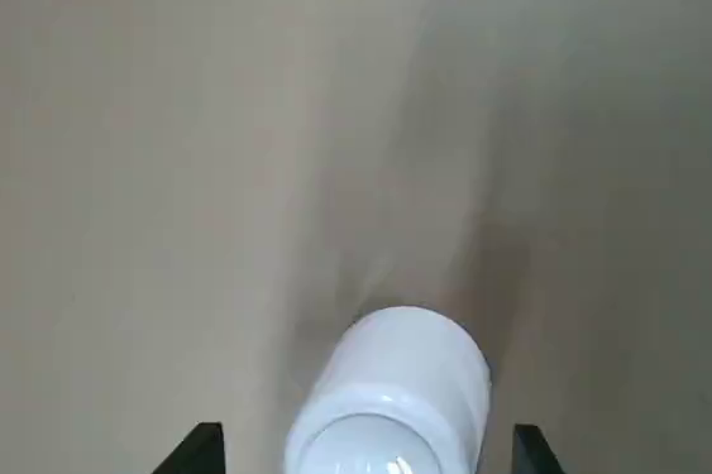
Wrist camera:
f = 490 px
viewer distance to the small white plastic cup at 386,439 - 5 inches.
